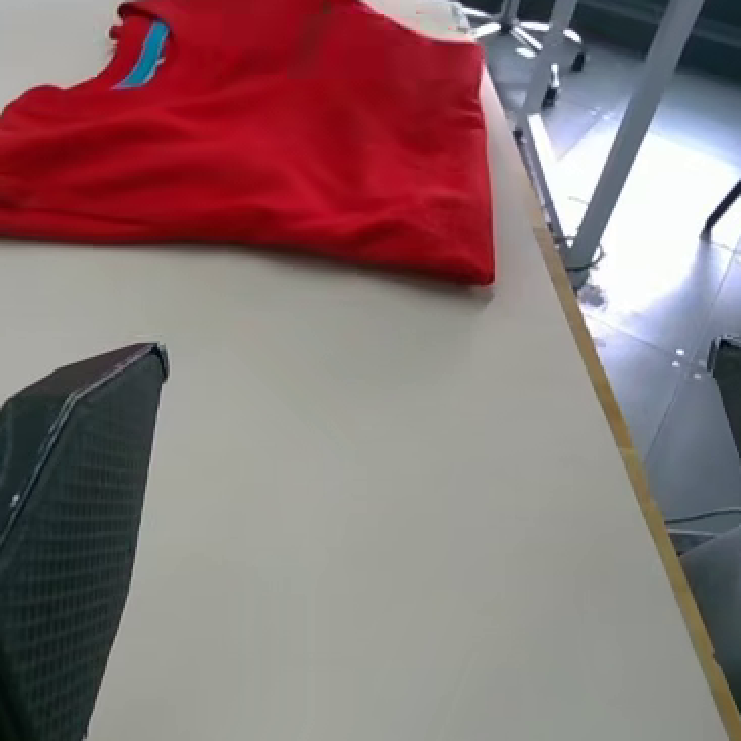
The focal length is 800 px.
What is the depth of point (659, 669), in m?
0.200
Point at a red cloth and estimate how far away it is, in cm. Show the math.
Pixel: (291, 122)
Edges: (31, 90), (485, 136)
Size in pixels = sqrt((485 - 31)**2 + (136 - 90)**2) = 456 px
Actual size ~ 21.7 cm
Distance = focal length * actual size / size in pixels = 800 * 21.7 / 456 = 38.1 cm
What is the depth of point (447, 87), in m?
0.439
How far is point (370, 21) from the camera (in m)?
0.481
